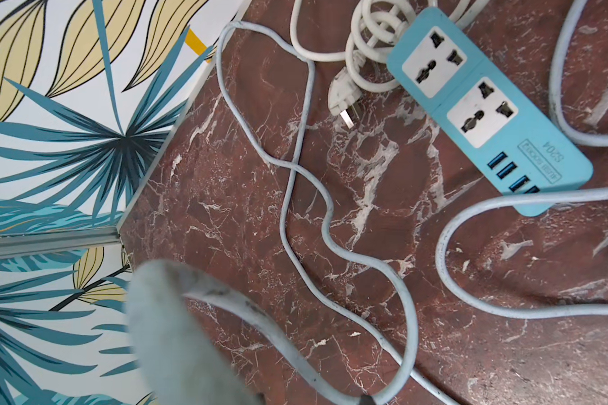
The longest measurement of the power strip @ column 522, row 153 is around 154mm.
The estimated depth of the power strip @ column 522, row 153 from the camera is 214mm.
